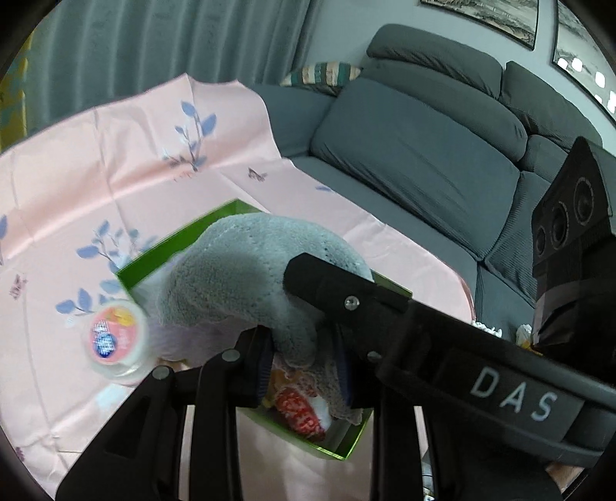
the spot at (441, 194) camera depth (cm) = 56
the spot at (437, 121) camera depth (cm) = 58
the spot at (490, 312) camera depth (cm) = 43
the spot at (178, 89) camera depth (cm) = 40
the spot at (135, 104) camera depth (cm) = 36
the spot at (184, 134) camera depth (cm) = 44
Euclidean distance the spot at (209, 70) to the spot at (135, 104) (cm) = 59
depth of the spot at (209, 70) (cm) = 74
